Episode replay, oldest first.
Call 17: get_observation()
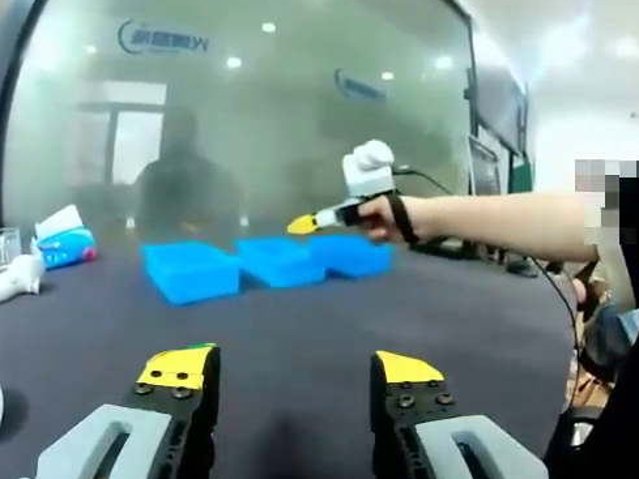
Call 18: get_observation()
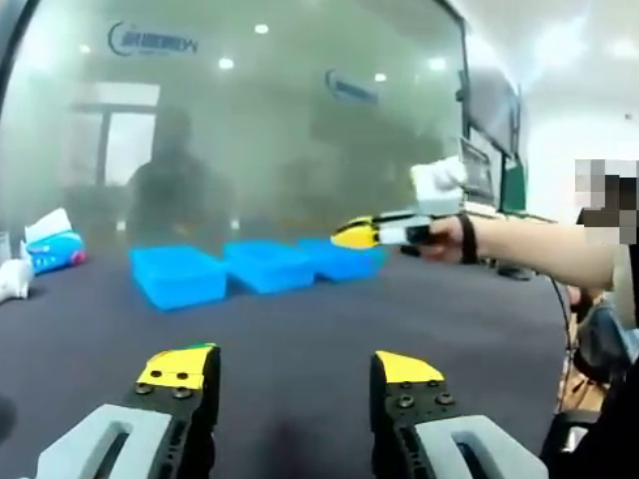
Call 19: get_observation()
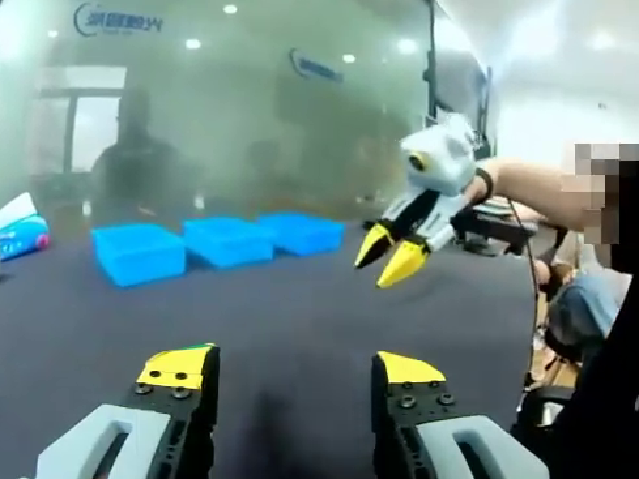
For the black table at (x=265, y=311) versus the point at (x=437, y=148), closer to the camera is the point at (x=437, y=148).
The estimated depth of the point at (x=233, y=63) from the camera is 61 centimetres.
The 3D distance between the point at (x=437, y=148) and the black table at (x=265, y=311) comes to 27 centimetres.
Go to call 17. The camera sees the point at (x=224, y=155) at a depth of 62 centimetres.
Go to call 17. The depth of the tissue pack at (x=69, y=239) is 37 centimetres.
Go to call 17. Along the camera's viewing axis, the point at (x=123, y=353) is 22 centimetres out.
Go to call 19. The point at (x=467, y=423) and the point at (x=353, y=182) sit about 100 centimetres from each other.
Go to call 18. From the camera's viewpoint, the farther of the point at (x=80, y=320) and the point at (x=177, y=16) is the point at (x=177, y=16).
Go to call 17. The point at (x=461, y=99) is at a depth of 123 centimetres.
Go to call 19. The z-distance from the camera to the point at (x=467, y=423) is 6 centimetres.
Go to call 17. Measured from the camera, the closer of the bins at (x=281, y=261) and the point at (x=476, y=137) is the bins at (x=281, y=261).
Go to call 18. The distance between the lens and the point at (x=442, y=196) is 34 centimetres.
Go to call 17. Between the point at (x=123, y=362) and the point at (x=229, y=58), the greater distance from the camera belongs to the point at (x=229, y=58).
